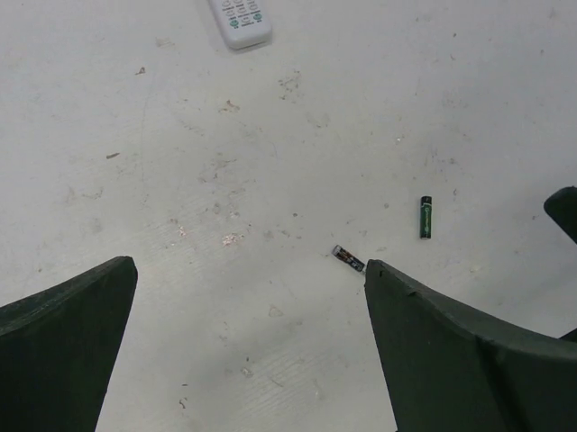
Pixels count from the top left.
To separate the dark battery at (x=343, y=256) from the gripper, is it good advice to move the dark battery at (x=343, y=256) toward the camera image's right?
=> yes
After a pan to centre the green-black battery at (x=425, y=211) that stops halfway, on which side of centre does the green-black battery at (x=425, y=211) remain, left or right?
=> right
Suppose a hand passes sideways just in front of the lens, blocking the dark battery at (x=343, y=256) earlier than the remote control. From which side, left or right, did it enter?
=> right
Assuming grippers parked at each side edge of the image and the closer one picks things up, will the right gripper pick up the green-black battery at (x=425, y=211)?
=> yes
